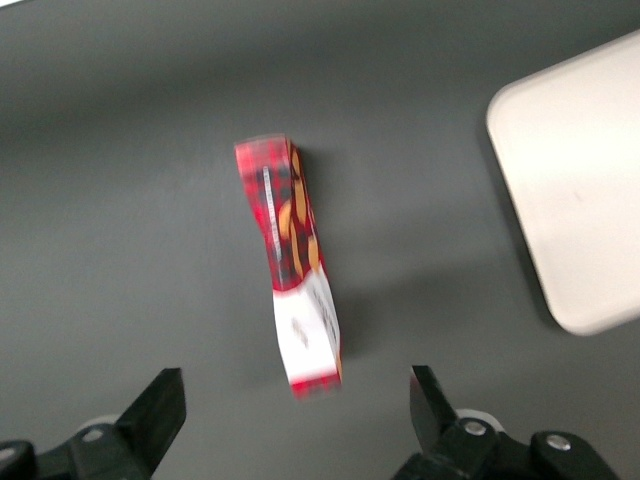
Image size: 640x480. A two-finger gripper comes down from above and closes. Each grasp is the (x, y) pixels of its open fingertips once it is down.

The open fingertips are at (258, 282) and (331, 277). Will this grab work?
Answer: Yes

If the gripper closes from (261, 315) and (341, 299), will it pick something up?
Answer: Yes

